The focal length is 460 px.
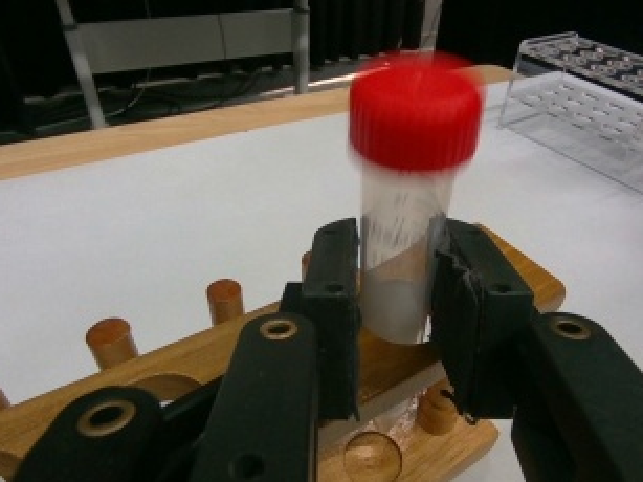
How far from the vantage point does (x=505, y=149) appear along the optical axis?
365mm

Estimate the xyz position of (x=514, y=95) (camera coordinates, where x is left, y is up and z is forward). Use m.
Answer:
(-0.164, 0.124, 0.376)

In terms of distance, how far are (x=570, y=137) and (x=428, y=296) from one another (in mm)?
363

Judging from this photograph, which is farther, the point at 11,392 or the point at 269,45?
the point at 269,45

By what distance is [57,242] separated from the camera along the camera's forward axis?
261mm

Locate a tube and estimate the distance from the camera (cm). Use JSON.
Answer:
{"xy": [403, 233], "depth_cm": 7.7}

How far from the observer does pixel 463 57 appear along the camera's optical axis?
1.352 metres

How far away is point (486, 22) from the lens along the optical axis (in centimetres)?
123.5

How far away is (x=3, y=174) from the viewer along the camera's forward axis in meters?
0.348

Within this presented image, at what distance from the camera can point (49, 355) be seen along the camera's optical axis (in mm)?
202

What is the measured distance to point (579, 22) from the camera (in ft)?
3.283

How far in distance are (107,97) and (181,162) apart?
1.829 meters

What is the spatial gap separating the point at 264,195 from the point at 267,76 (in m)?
2.055

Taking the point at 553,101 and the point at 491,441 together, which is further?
the point at 553,101

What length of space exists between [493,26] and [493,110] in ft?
3.186

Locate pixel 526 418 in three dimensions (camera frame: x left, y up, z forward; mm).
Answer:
(-28, -24, 60)

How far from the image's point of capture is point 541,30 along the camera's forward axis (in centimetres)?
109.7

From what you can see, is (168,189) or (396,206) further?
(168,189)
